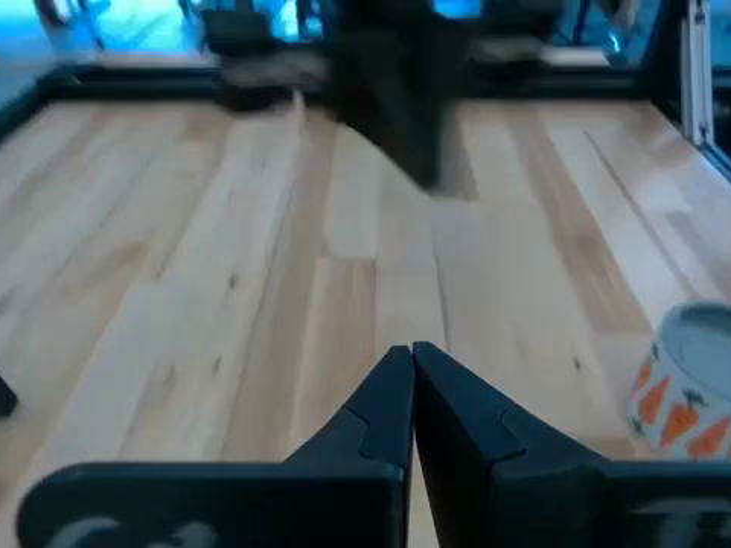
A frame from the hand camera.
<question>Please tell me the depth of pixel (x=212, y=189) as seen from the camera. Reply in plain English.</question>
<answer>Relative to the camera, pixel (x=212, y=189) sits at a depth of 17.4 in.</answer>
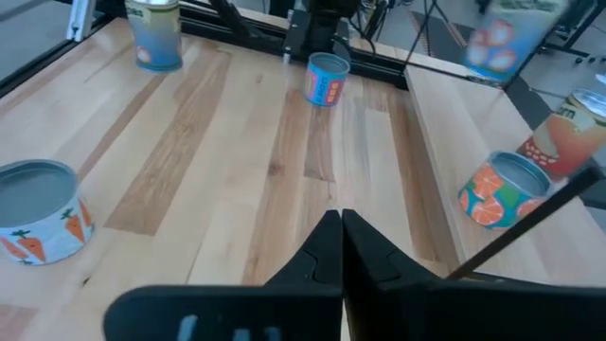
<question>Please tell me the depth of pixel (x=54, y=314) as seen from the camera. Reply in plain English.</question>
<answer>Relative to the camera, pixel (x=54, y=314) sits at a depth of 9.2 in.</answer>
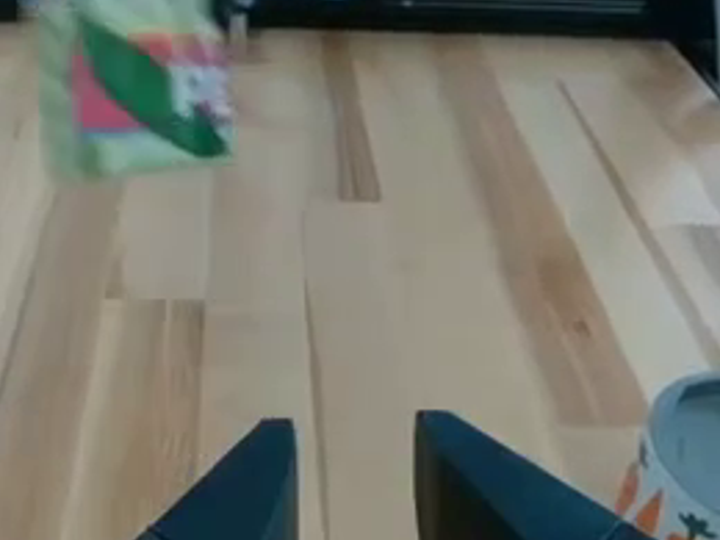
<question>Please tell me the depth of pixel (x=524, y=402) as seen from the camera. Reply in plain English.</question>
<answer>Relative to the camera, pixel (x=524, y=402) sits at a depth of 14.2 in.</answer>
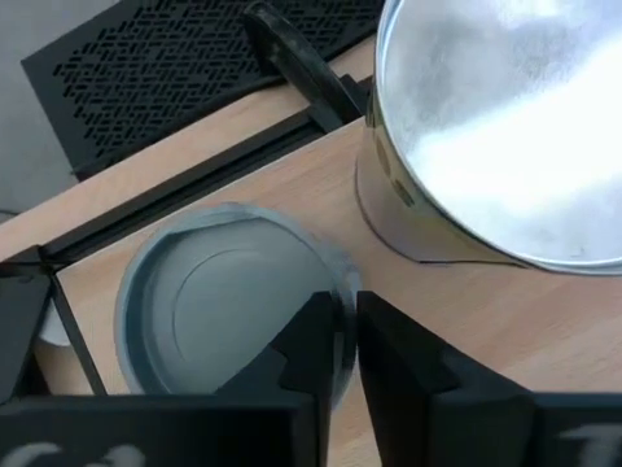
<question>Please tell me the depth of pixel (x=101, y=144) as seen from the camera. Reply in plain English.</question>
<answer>Relative to the camera, pixel (x=101, y=144) sits at a depth of 19.6 in.</answer>
